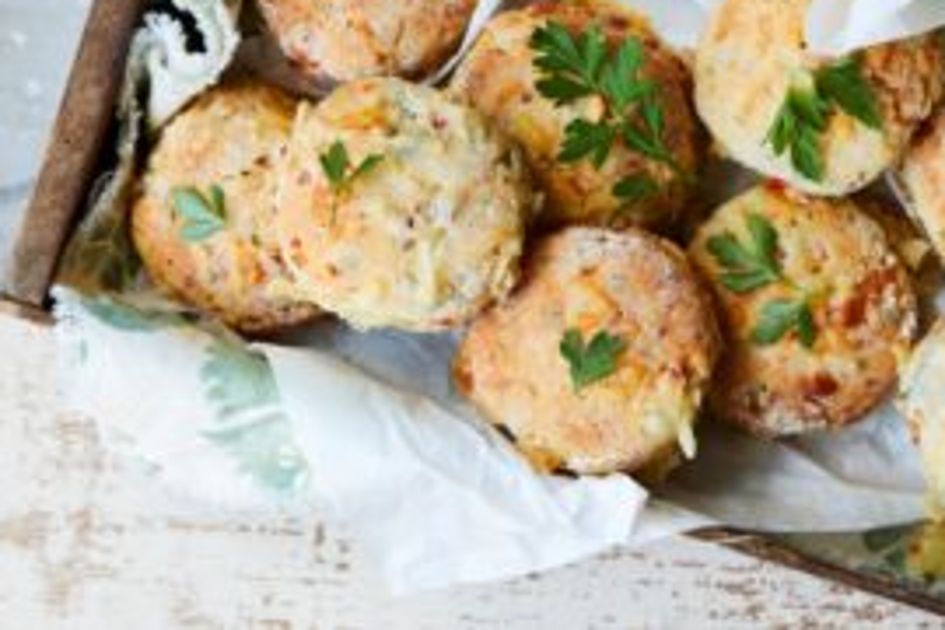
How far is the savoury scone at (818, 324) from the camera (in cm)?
58.0
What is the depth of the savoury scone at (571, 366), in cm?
55.2
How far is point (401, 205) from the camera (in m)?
0.548
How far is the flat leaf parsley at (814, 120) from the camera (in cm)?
55.7
